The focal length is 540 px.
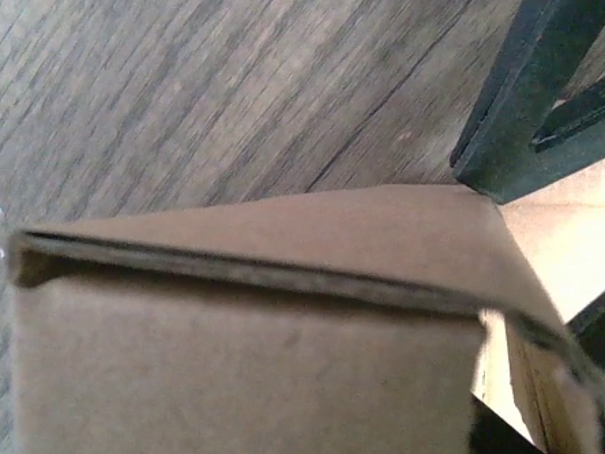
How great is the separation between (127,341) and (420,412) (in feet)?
0.093

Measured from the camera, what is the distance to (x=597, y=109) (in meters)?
0.093

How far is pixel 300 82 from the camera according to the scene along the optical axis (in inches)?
6.29

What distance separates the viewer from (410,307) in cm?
5.0

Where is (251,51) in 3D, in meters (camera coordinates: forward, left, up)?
(0.162, 0.015, 0.053)

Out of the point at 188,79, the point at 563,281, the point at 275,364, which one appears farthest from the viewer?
the point at 188,79

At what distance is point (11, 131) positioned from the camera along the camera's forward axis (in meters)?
0.184

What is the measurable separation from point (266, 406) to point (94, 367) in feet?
0.055

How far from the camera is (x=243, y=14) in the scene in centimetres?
16.2

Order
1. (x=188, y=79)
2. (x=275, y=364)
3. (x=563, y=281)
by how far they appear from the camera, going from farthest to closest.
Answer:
(x=188, y=79)
(x=563, y=281)
(x=275, y=364)

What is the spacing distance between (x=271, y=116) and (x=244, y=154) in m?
0.014

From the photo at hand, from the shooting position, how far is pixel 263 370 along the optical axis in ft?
0.164

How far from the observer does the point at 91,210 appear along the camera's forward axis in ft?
0.590

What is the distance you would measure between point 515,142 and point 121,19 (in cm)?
13.3

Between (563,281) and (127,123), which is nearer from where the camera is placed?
(563,281)

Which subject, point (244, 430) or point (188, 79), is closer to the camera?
point (244, 430)

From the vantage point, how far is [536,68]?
0.270 feet

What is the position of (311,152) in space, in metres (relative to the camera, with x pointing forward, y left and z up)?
(0.161, -0.003, 0.023)

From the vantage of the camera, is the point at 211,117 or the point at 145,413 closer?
the point at 145,413

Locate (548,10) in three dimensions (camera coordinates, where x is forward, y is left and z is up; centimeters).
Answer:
(7.7, -3.6, 3.2)

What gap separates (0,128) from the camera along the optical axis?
0.185m

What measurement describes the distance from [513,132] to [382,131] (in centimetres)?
6.6

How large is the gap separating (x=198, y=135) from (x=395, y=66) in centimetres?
6.4
